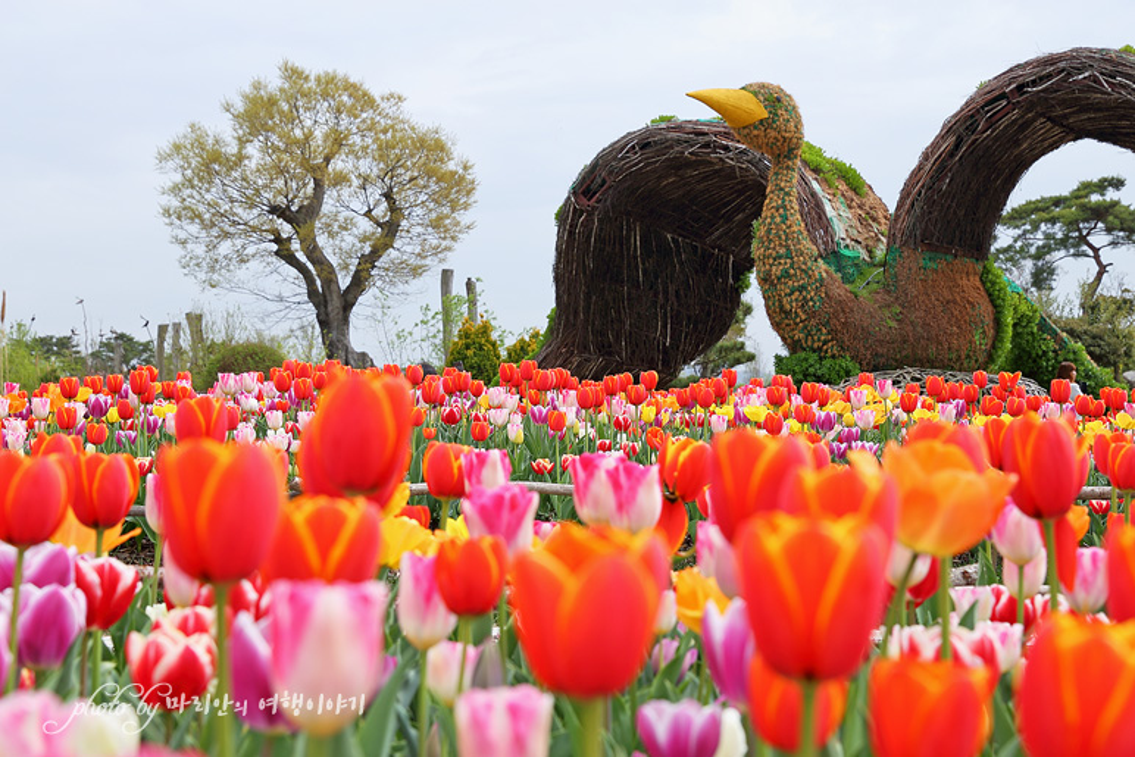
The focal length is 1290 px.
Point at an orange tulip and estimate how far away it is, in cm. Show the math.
Pixel: (812, 590)
Opposite edges: (796, 516), (829, 676)
Apparent size = sqrt((829 - 796)^2 + (676 - 516)^2) = 163 px
Actual size: about 6.9 cm
Distance from the camera = focal length * actual size / apparent size = 1290 * 6.9 / 163 = 54.6 cm
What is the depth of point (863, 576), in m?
0.544
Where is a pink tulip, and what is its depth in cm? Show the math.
Pixel: (327, 648)
Opposite edges: (324, 735), (330, 584)
Apparent size = sqrt((330 - 324)^2 + (735 - 584)^2) = 151 px
Actual size: about 6.4 cm
Distance from the camera = focal length * actual size / apparent size = 1290 * 6.4 / 151 = 54.7 cm
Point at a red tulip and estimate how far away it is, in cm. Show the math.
Pixel: (219, 507)
Opposite edges: (218, 443), (221, 581)
Apparent size = sqrt((221 - 218)^2 + (581 - 443)^2) = 138 px
Actual size: about 6.1 cm
Distance from the camera = focal length * actual size / apparent size = 1290 * 6.1 / 138 = 57.0 cm
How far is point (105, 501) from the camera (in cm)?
66.9
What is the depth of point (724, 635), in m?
0.598
